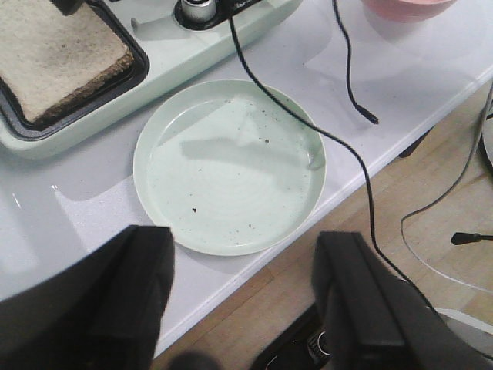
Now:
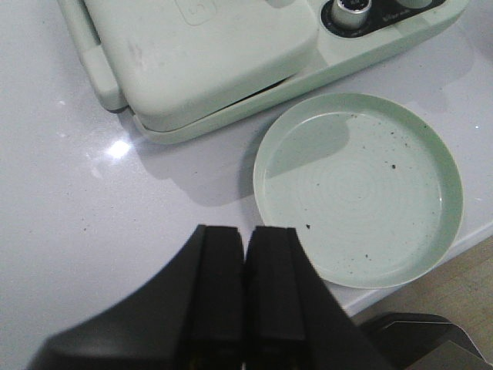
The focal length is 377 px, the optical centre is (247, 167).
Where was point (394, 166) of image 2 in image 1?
[267, 141]
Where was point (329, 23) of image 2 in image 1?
[182, 19]
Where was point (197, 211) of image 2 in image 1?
[87, 216]
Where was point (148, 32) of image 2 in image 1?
out of view
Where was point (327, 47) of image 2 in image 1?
[183, 41]
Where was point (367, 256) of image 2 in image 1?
[250, 225]
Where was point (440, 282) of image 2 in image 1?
[384, 243]
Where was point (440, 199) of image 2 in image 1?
[309, 162]
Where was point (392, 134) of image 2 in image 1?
[263, 112]
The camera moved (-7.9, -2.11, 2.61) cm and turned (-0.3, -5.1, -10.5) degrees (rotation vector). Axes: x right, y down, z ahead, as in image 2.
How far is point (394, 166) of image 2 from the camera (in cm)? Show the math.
Match in image 1: (267, 141)
Lens distortion: small
Without the rotation = (267, 141) rotated by (0.3, 5.1, 10.5) degrees = (305, 146)
Shift in x = 305 - 394 = -89 px
Pixels from centre = 305 - 247 = 58 px
Depth = (focal length × move right - pixels from centre × move ahead) / shift = (377 × (-7.9) - 58 × 2.61) / (-89) = (-2978.3 - 151.38) / (-89) = -3129.68 / (-89) = 35.2 cm
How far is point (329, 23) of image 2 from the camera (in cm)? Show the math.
Match in image 1: (182, 19)
Lens distortion: small
Without the rotation = (182, 19) rotated by (0.3, 5.1, 10.5) degrees = (244, 12)
Shift in x = 244 - 329 = -85 px
Pixels from centre = 244 - 247 = -3 px
Depth = (focal length × move right - pixels from centre × move ahead) / shift = (377 × (-7.9) - (-3) × 2.61) / (-85) = (-2978.3 - (-7.83)) / (-85) = -2970.47 / (-85) = 34.9 cm
